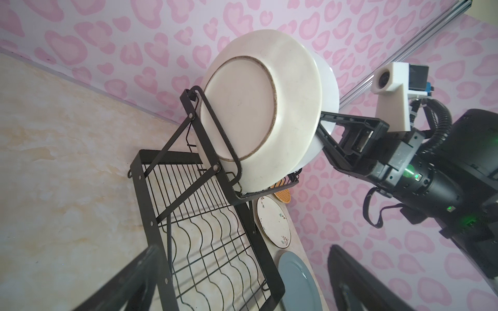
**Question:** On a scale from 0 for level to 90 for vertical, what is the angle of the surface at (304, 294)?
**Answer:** 1 deg

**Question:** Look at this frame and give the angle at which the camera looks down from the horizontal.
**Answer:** 26 deg

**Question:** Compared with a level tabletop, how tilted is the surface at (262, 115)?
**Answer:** 89 deg

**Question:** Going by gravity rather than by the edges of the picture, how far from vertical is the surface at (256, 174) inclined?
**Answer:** 1 deg

